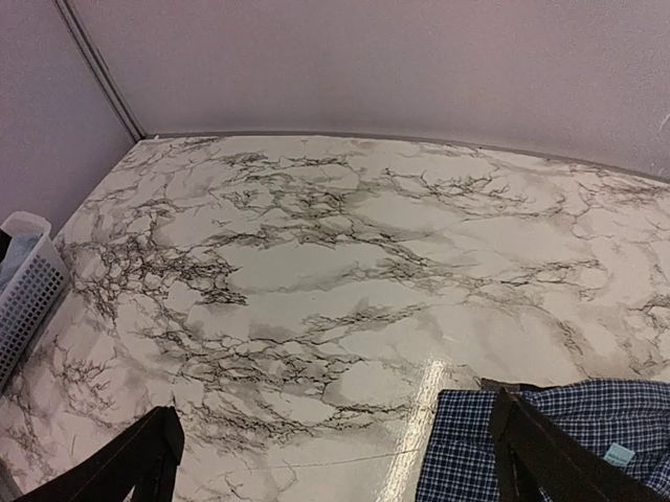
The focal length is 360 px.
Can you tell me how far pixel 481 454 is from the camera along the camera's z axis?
22.2 centimetres

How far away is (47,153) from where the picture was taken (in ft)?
2.037

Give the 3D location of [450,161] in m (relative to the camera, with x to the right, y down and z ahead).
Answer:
(0.174, -0.122, 0.476)

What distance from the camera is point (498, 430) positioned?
0.088 m

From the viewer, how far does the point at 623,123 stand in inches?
14.16

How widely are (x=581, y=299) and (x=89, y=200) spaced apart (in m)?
0.884

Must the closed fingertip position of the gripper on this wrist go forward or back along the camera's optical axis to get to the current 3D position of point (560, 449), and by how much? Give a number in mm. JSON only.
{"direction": "back", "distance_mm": 33}

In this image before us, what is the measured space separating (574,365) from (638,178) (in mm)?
320

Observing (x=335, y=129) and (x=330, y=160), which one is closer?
(x=330, y=160)

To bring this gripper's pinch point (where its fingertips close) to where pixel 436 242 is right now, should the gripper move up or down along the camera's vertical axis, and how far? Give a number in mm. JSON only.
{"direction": "up", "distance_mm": 59}

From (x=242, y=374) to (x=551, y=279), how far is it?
1.100 feet

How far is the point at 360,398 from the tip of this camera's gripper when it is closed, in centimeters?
22.8

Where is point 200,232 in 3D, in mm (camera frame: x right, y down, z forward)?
(-182, -23, 500)

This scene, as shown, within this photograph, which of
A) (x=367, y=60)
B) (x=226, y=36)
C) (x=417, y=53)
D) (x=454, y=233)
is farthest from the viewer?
(x=226, y=36)

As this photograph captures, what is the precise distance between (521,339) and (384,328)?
0.443ft

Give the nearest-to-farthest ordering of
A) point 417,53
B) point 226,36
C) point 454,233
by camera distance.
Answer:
point 454,233
point 417,53
point 226,36

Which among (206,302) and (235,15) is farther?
(235,15)

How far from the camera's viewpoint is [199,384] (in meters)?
0.346

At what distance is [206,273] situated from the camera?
1.464ft

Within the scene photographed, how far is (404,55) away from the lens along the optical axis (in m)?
0.442

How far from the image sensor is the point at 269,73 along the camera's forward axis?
553 millimetres

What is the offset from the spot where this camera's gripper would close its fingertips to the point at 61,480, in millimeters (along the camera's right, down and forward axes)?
(-58, -2, -42)

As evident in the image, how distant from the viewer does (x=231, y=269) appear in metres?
0.441

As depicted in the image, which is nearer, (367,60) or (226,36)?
(367,60)

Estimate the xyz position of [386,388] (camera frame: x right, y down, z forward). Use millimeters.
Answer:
(54, 126, 305)

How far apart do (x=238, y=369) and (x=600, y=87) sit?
55.9cm

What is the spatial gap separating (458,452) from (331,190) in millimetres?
361
